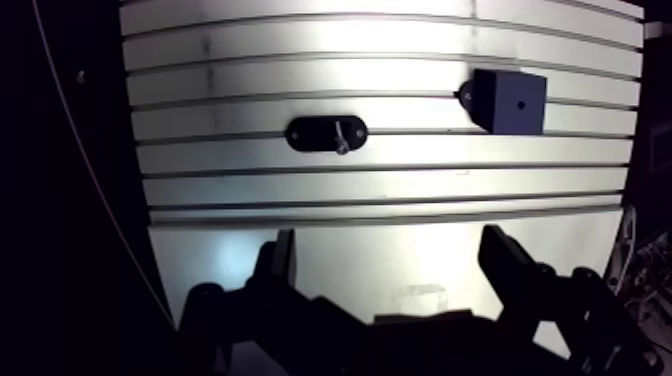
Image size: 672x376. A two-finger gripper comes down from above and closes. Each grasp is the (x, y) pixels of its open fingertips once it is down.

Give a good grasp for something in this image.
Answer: [[484, 133], [492, 64]]

